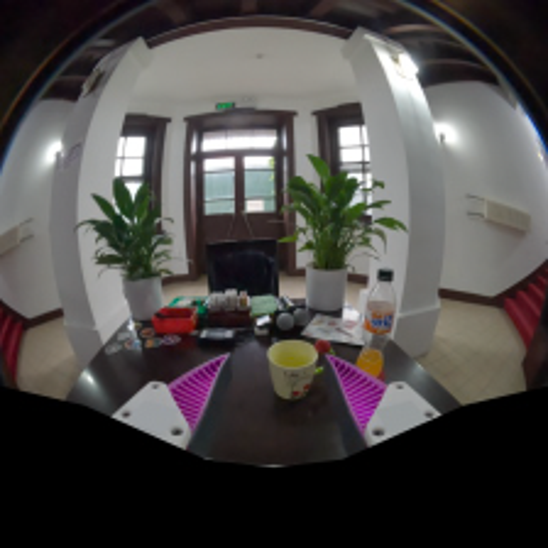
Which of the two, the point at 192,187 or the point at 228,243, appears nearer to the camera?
the point at 228,243

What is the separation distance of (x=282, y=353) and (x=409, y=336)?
1293 mm

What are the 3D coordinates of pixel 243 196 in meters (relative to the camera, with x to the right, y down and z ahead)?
(-0.599, -1.423, 3.808)

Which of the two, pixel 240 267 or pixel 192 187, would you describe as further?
pixel 192 187

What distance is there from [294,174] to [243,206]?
3.698 feet

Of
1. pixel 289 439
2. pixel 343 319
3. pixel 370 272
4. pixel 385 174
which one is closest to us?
pixel 289 439

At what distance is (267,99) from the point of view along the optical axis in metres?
2.947

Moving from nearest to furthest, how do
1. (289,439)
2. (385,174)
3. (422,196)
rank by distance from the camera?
(289,439) < (422,196) < (385,174)

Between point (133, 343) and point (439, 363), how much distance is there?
193.7cm

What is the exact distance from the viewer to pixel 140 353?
0.493m

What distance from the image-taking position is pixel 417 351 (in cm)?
131.4

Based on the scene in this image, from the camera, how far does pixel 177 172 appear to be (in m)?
3.178

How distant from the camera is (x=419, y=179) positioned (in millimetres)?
1019

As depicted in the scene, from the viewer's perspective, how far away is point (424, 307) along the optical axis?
1.262 meters

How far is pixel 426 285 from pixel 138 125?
4698 millimetres

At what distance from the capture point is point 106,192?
1.152 meters

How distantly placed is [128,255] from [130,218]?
0.455 ft

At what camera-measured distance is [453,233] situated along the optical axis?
2.272 meters

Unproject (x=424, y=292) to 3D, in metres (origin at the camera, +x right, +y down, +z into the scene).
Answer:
(1.045, 0.137, 1.226)

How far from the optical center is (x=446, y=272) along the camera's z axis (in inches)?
97.66

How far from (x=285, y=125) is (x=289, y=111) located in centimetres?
31.9

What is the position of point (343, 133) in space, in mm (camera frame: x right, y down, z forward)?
(1249, -2550, 3143)
